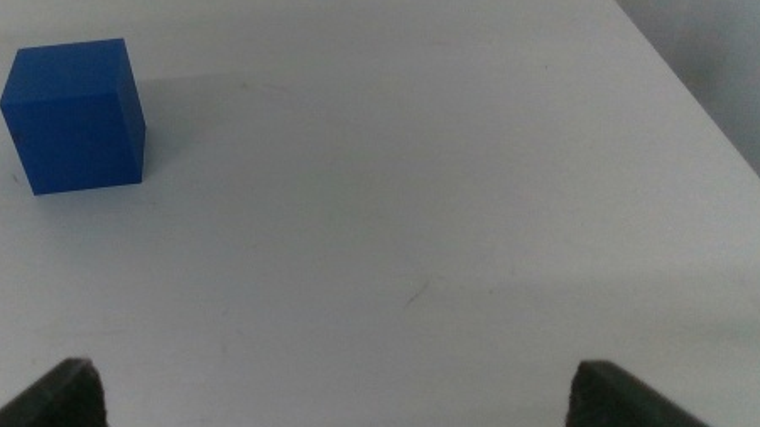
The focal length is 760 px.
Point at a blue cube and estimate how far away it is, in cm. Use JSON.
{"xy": [73, 113], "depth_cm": 34.2}
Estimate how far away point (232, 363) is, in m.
0.285
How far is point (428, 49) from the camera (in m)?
0.453
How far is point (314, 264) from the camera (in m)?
0.322
